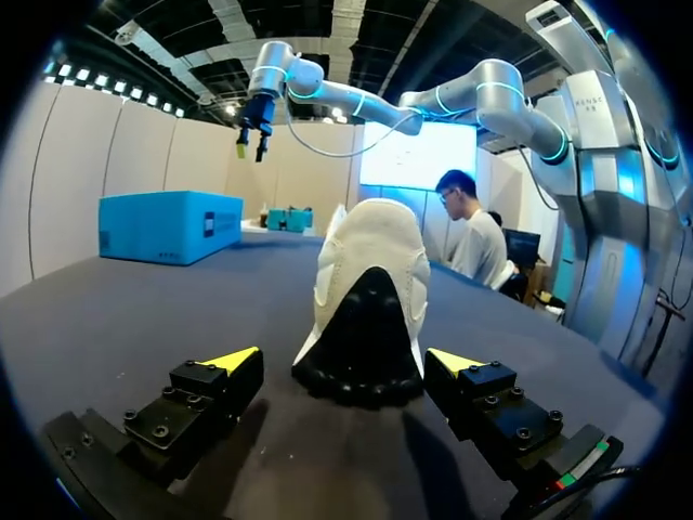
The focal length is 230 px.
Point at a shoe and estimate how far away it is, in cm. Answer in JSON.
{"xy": [360, 356], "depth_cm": 12.0}
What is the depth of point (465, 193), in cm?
102.5
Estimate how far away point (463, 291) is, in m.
0.41
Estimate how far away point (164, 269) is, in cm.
31.8
